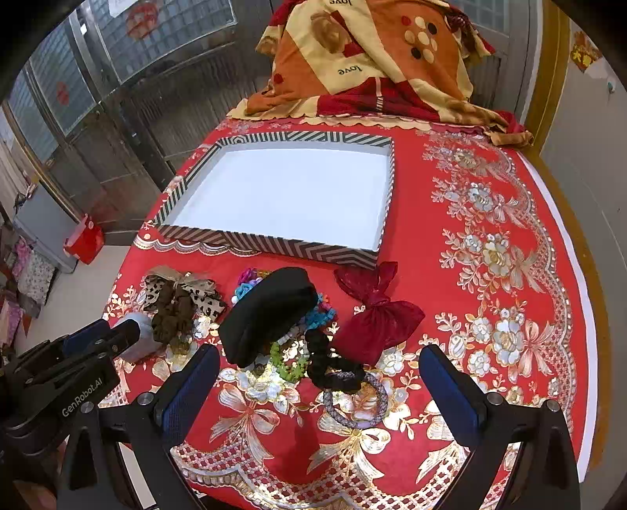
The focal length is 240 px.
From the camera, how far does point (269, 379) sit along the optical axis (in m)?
0.219

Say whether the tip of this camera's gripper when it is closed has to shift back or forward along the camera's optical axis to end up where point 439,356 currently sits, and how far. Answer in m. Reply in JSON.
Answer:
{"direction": "back", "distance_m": 0.037}

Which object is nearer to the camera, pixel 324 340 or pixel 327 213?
pixel 324 340

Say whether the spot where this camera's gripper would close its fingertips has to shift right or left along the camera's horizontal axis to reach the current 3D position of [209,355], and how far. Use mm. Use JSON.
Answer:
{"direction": "left", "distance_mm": 49}

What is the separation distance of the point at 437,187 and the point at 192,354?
15.63 inches

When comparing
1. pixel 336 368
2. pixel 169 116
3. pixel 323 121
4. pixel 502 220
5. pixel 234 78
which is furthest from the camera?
pixel 169 116

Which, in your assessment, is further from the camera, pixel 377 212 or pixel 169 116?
pixel 169 116

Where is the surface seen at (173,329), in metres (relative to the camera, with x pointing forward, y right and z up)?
(0.225, -0.154, -0.055)

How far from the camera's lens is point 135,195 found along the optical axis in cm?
116.7

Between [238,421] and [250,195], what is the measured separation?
303mm

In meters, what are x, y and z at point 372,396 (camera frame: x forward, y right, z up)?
(0.199, 0.052, -0.108)

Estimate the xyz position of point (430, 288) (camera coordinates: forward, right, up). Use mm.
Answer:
(242, 124, -11)

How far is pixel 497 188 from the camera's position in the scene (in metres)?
0.302

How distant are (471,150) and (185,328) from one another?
56.3 centimetres

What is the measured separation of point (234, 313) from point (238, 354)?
0.129 feet

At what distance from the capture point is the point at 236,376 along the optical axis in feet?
0.732

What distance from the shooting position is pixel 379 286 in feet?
0.755

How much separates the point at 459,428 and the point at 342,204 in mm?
288

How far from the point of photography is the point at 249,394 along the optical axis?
21.3cm

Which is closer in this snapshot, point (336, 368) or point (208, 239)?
point (336, 368)

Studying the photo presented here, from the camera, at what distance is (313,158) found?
36.6 cm

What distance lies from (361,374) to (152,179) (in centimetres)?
138.1

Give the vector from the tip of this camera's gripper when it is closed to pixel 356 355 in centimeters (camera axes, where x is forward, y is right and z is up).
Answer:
(7.0, 3.4, -3.0)

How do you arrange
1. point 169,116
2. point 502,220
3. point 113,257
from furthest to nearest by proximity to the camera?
point 113,257, point 169,116, point 502,220

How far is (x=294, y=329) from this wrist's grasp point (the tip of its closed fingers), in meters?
0.101

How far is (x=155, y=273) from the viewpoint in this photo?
0.863 ft

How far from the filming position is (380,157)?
13.78 inches
